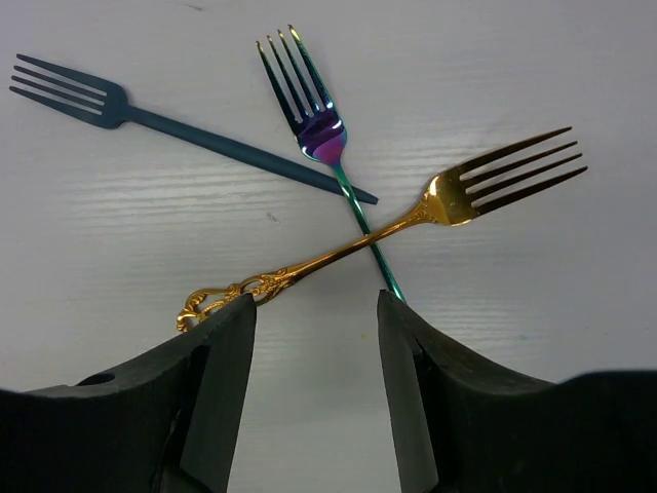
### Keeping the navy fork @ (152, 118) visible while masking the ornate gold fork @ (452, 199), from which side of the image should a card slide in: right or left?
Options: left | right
right

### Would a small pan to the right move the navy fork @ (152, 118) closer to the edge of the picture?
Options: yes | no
yes

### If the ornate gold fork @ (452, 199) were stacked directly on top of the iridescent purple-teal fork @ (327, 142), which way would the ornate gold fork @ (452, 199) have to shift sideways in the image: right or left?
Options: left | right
left

